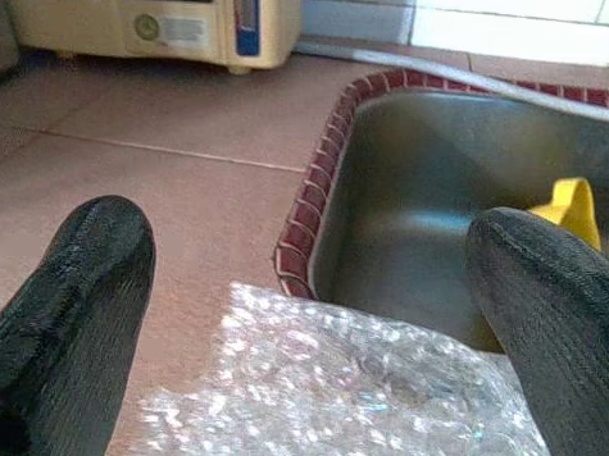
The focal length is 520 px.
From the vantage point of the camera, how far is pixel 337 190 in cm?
34.1

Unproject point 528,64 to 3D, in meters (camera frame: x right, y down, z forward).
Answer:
(0.211, -0.154, 0.484)

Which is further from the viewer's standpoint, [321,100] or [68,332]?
[321,100]

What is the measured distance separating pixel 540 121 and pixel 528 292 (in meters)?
0.398

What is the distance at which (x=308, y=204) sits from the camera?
29.0cm

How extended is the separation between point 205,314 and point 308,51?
1.055 feet

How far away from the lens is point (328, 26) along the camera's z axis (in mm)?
509

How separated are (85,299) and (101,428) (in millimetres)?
21

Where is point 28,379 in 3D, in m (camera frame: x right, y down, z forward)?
(-0.031, 0.017, 0.057)

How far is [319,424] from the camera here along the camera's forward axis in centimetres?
13.1

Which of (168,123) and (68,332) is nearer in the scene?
(68,332)

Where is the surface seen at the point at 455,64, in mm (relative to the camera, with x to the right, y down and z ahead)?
(138, -150, 470)

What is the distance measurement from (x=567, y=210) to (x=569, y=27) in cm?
19.3

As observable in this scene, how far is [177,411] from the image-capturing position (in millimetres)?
135

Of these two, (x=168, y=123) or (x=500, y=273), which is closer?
(x=500, y=273)

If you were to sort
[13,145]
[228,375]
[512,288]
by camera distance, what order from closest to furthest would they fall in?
[512,288] < [228,375] < [13,145]

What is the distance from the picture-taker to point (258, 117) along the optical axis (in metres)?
0.366

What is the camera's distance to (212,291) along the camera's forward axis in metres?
0.229

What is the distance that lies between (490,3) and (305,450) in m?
0.469

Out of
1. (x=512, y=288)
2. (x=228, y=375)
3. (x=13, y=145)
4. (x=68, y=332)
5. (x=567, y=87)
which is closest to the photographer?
(x=68, y=332)

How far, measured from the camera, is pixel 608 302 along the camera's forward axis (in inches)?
2.77

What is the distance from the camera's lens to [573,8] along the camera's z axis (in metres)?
0.463

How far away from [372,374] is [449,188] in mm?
369
